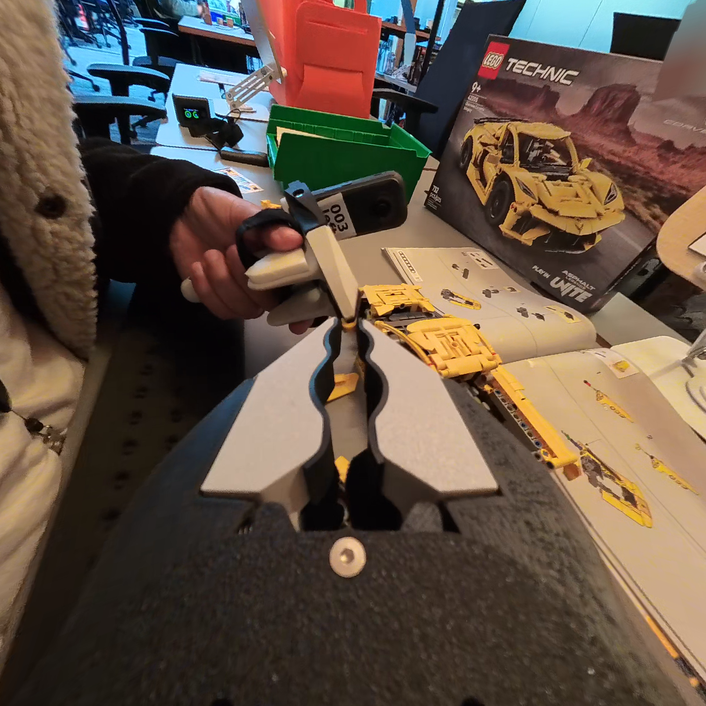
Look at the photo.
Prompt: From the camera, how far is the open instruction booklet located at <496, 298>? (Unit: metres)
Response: Roughly 0.421 metres.

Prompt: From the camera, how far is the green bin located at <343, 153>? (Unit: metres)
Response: Roughly 0.524 metres.

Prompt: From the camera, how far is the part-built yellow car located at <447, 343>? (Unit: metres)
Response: Roughly 0.251 metres.

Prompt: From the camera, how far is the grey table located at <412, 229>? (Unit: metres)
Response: Roughly 0.560 metres.

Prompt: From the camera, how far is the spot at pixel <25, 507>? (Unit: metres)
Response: Roughly 0.163 metres.

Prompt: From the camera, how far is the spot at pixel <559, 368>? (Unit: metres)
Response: Roughly 0.330 metres.

